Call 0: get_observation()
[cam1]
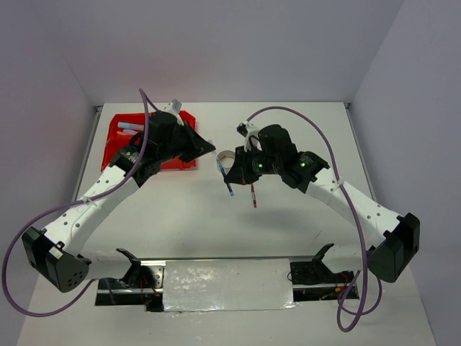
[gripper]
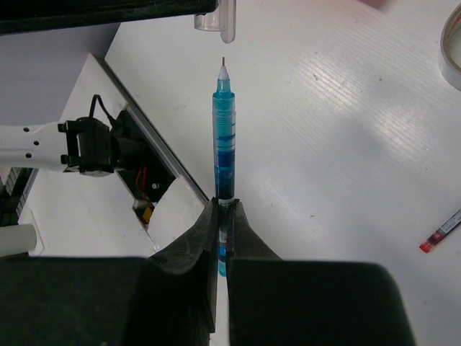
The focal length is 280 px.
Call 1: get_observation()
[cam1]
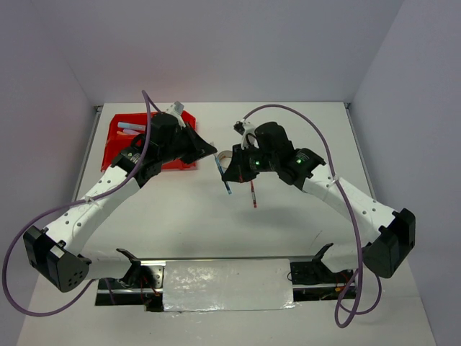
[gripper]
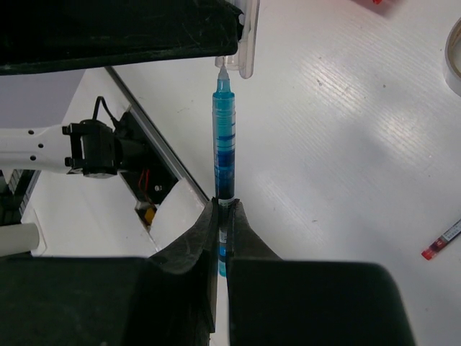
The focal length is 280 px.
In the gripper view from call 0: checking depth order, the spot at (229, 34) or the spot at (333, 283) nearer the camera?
spot at (333, 283)

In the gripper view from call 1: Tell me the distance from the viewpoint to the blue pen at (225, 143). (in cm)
12.1

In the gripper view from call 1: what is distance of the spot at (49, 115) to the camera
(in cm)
69.2

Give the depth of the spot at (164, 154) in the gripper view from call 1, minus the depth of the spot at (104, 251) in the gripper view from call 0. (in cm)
-11.2

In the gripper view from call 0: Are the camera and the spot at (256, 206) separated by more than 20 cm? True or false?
True.

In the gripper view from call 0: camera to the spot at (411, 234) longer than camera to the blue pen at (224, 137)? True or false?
True.

